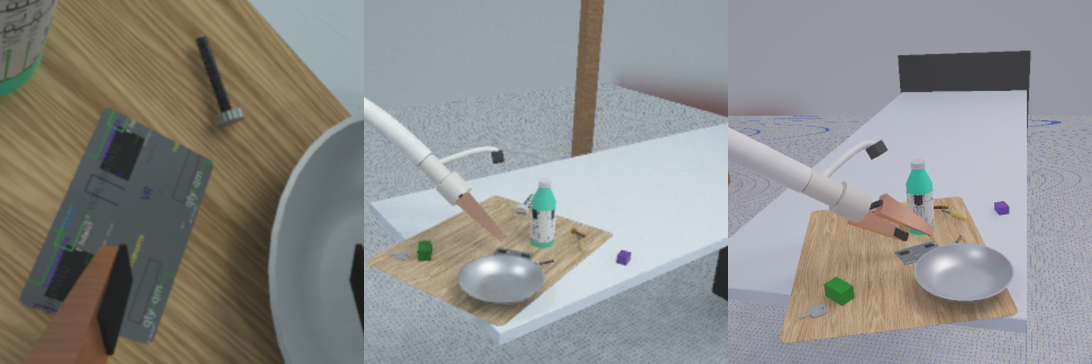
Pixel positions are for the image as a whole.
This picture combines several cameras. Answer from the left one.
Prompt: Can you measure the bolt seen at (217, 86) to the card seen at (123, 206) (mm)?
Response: 70 millimeters.

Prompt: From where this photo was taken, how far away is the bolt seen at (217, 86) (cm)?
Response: 22.5 centimeters.

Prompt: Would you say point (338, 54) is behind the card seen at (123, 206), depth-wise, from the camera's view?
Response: Yes.

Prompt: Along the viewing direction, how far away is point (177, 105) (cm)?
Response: 22.6 centimeters.

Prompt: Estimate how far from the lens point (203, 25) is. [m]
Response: 0.241 meters.

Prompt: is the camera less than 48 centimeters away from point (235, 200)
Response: Yes.

